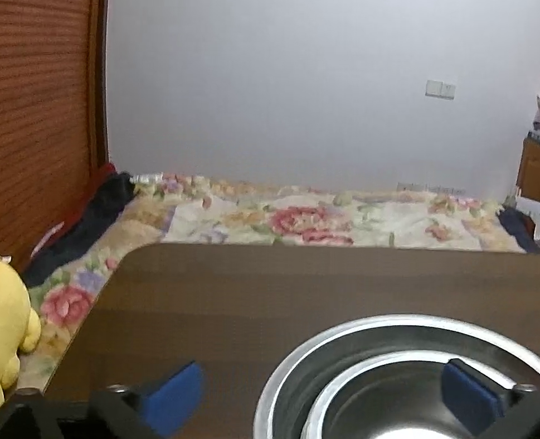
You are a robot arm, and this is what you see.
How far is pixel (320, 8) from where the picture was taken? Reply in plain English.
In this image, the depth of pixel (320, 8) is roughly 188.3 cm.
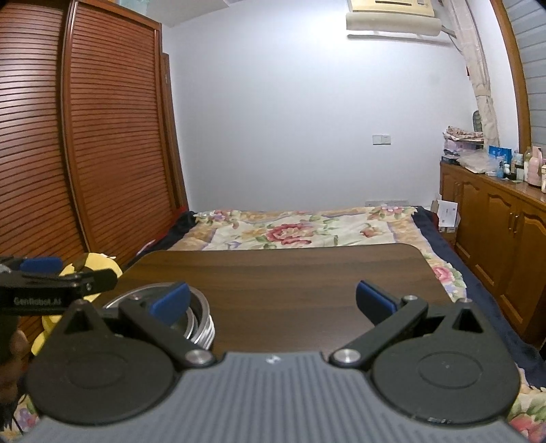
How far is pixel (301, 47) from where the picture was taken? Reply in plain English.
In this image, the depth of pixel (301, 47) is roughly 178.2 cm.
